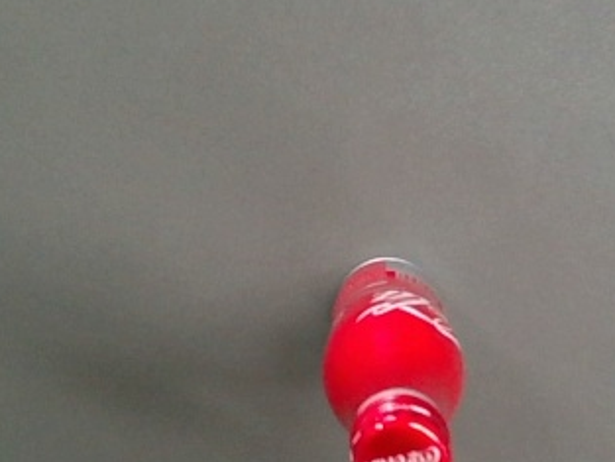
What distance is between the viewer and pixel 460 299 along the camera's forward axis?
1.229 feet

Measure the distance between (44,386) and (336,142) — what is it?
19.0 centimetres

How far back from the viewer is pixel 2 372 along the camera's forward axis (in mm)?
390

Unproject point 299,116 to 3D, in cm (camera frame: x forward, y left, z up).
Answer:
(36.8, 0.3, 5.3)

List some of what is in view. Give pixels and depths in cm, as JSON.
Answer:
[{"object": "red cap", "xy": [401, 453], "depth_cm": 20.4}]

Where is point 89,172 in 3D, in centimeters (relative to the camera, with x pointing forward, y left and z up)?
(37.7, 10.2, 2.7)

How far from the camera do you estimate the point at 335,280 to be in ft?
1.234

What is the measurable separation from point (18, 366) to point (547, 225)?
0.272 meters

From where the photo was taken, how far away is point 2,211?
0.381 metres

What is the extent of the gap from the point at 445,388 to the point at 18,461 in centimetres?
25.8

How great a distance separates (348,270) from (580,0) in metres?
0.168

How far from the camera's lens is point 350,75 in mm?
365

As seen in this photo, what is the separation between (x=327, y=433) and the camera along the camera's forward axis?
0.386 m

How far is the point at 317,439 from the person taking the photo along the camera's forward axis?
38.6cm

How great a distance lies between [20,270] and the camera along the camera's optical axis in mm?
384
